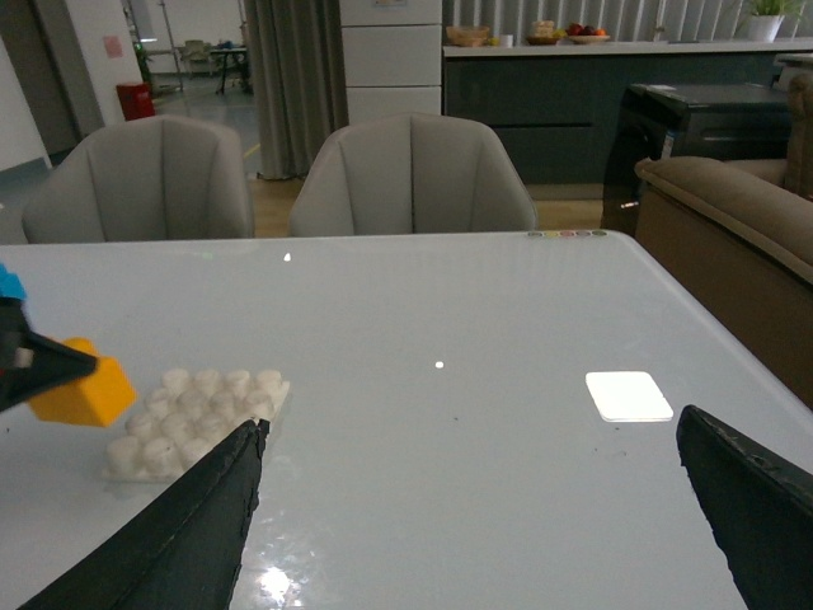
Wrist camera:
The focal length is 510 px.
Input: i need the depth for the yellow block
Give it in metres. Digits only.
Output: 0.339
Input: Lateral shift needed to align the end effector with the yellow block? Give it in metres.
Output: left: 0.227
